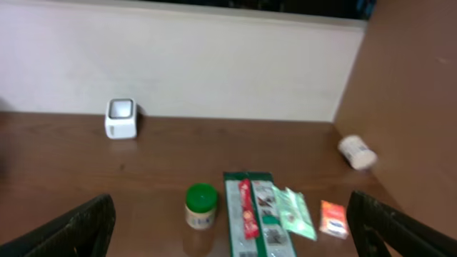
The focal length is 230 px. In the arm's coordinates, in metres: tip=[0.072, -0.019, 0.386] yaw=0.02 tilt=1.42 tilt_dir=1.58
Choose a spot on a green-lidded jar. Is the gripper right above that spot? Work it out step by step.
Green-lidded jar: pixel (202, 193)
Where the gripper would land: below the picture
Offset right in the picture ~ -0.032 m
Offset up in the picture ~ 0.277 m
Picture right, in the arm's axes = (cos(yaw), sin(yaw)) = (cos(0.02), sin(0.02)) = (1.000, 0.020)
Picture up, in the arm's axes = (-sin(yaw), cos(yaw)) = (-0.020, 1.000)
Move = offset right * picture right + offset up * picture up = -0.032 * (1.000, 0.020) + 0.277 * (-0.020, 1.000) = (-0.038, 0.276) m
New position = tip + move = (0.072, -0.019) + (-0.038, 0.276) = (0.034, 0.257) m
Length of the move = sqrt((-0.038)**2 + 0.276**2) = 0.279 m
Lined up (within 0.02 m)? 0.279 >= 0.02, so no
